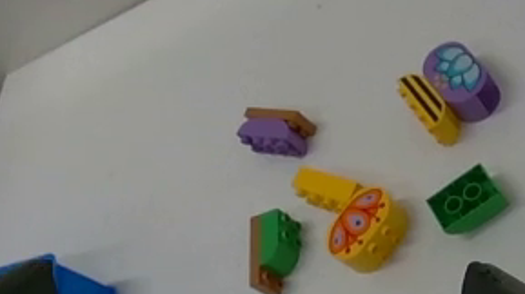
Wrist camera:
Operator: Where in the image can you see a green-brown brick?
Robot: [273, 249]
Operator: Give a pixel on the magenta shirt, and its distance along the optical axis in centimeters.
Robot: can't see any magenta shirt
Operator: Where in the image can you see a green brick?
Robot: [469, 200]
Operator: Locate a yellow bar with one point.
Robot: [322, 187]
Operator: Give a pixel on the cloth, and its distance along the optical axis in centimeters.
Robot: not in this picture
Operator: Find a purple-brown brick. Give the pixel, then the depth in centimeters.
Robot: [275, 131], 63.3 cm
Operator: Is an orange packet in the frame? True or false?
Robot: false
